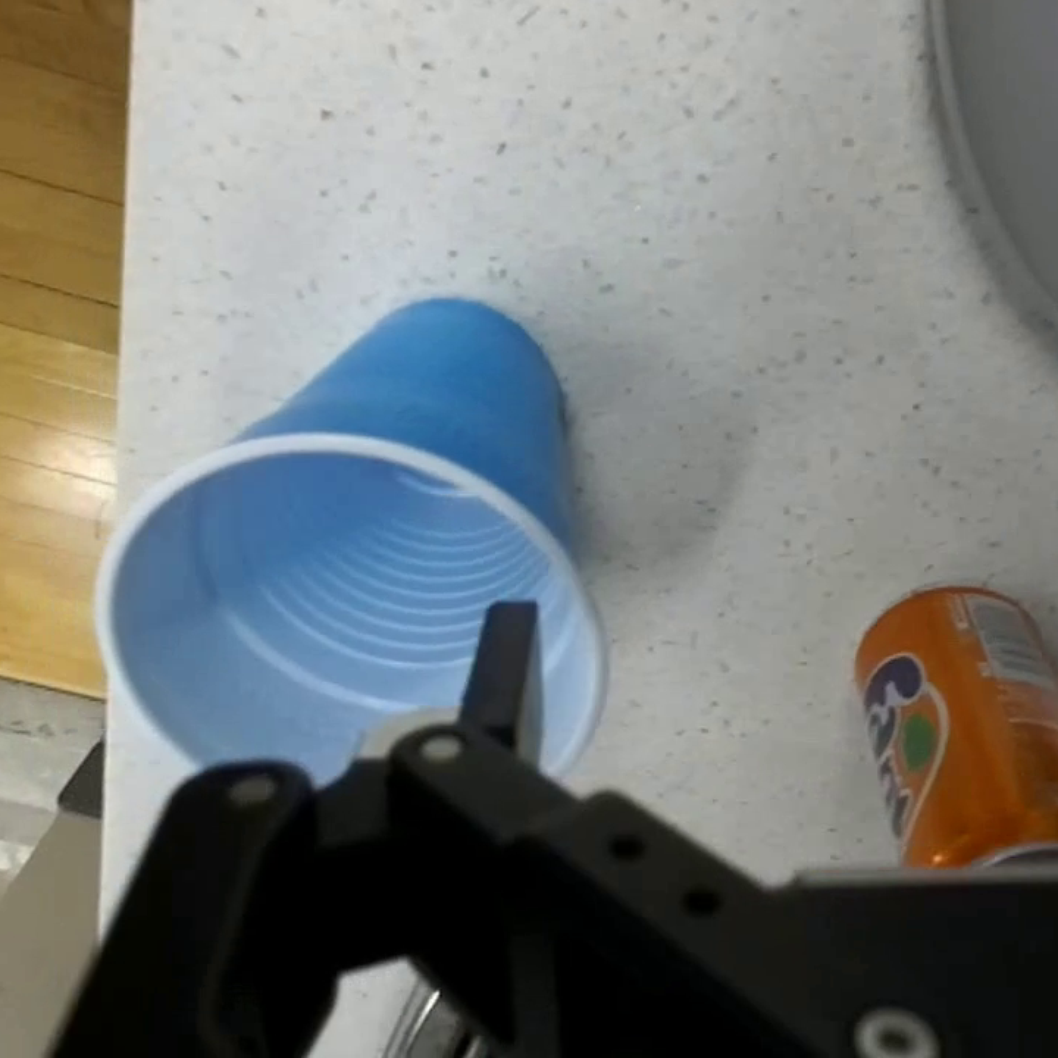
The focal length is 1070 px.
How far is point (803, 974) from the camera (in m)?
0.07
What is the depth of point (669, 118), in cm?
26.0
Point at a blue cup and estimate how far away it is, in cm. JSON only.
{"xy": [315, 560], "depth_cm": 25.5}
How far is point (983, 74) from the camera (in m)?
0.24
